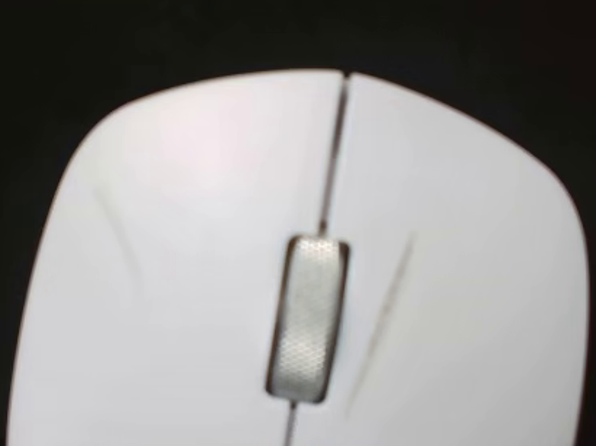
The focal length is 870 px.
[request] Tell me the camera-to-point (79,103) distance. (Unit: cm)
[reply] It's about 11.5 cm away.
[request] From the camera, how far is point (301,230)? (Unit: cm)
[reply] Close to 8.2 cm.
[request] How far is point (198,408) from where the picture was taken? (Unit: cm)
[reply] Looks like 8.1 cm.
